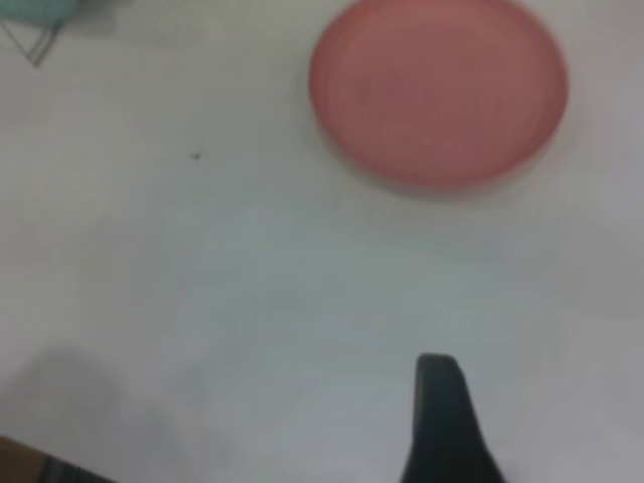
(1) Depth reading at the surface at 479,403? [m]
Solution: 0.395
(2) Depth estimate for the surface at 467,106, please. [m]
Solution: 0.483
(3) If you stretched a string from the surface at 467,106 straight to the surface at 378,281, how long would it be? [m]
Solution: 0.162
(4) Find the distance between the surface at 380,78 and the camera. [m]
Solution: 0.500
